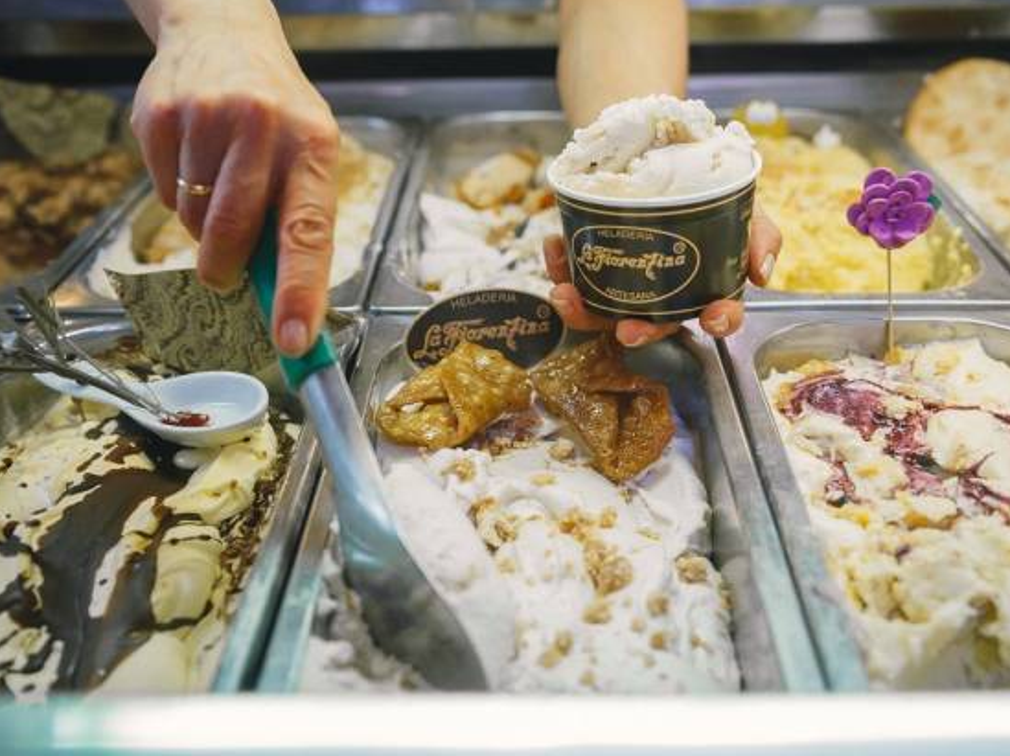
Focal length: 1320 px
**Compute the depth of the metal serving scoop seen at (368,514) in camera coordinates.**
46.9 centimetres

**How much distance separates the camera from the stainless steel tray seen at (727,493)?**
53.8 centimetres

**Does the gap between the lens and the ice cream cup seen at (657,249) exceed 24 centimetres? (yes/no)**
Yes

